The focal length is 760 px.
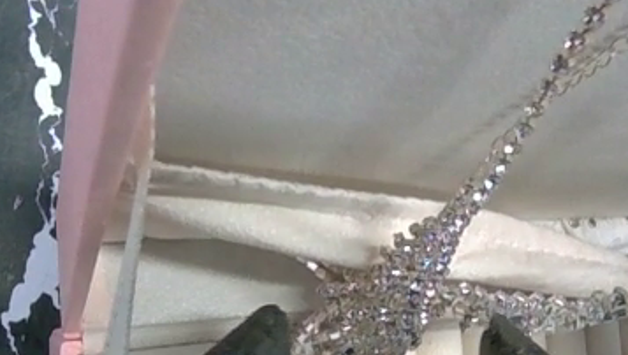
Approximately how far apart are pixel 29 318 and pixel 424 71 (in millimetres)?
166

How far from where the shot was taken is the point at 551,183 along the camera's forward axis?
0.17 metres

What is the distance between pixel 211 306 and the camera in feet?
0.56

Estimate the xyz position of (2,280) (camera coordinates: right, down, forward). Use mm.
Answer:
(-88, 30, 225)

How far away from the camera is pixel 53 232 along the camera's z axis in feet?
0.76

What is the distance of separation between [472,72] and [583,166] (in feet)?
0.21

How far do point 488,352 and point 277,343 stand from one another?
1.42 inches

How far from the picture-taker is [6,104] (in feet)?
0.77

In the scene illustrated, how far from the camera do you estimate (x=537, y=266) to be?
0.560ft

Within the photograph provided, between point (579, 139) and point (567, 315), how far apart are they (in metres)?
0.07

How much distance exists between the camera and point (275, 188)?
5.19 inches

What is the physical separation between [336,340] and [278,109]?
7.0cm

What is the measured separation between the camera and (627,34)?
0.10 metres

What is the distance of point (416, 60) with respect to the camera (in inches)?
3.92

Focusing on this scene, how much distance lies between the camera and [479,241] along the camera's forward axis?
0.16 m

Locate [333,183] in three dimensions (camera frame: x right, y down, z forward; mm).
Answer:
(4, 1, 147)

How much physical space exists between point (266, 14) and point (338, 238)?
64mm

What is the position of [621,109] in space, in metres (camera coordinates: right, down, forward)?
(0.053, -0.012, 0.128)
